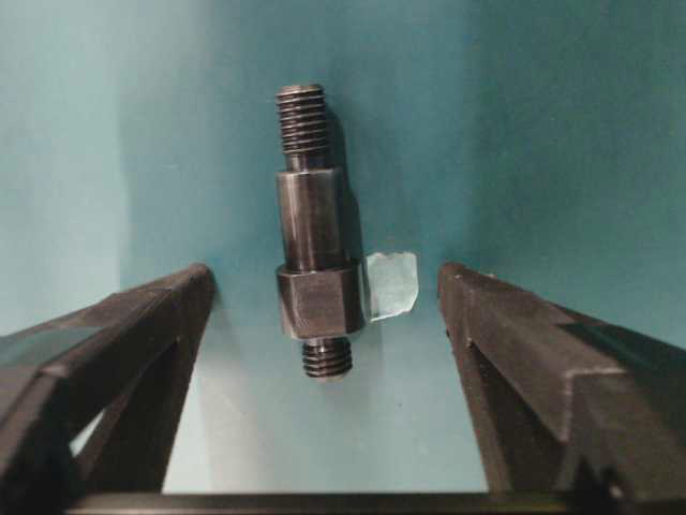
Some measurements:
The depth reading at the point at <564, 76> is 15.7 cm.
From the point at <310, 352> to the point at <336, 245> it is 2.6 cm.
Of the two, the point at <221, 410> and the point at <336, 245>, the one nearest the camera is the point at <336, 245>.
